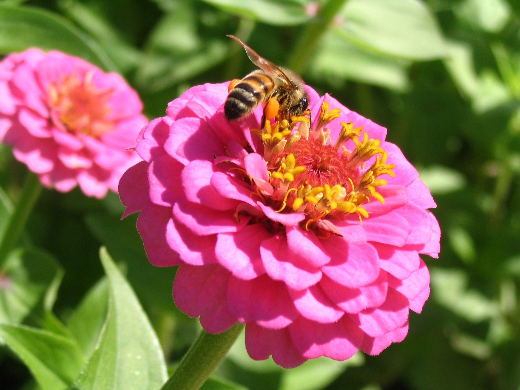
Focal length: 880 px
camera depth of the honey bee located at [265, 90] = 0.131 m
